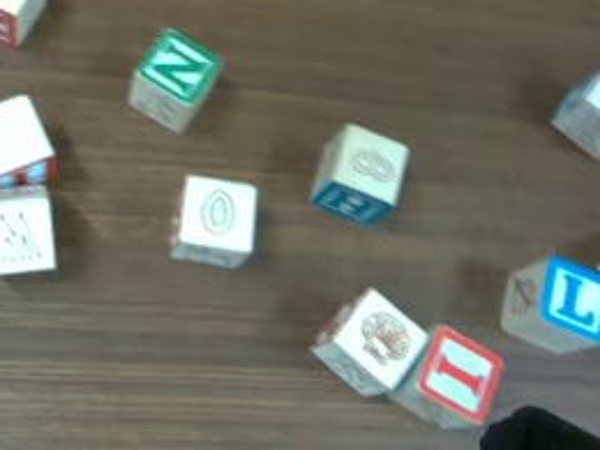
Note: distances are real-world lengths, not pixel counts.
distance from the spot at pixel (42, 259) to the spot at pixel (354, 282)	0.144 meters.
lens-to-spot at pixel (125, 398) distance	0.310 meters.
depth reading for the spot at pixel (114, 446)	0.302 meters.
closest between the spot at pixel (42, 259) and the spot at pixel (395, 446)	The spot at pixel (42, 259).
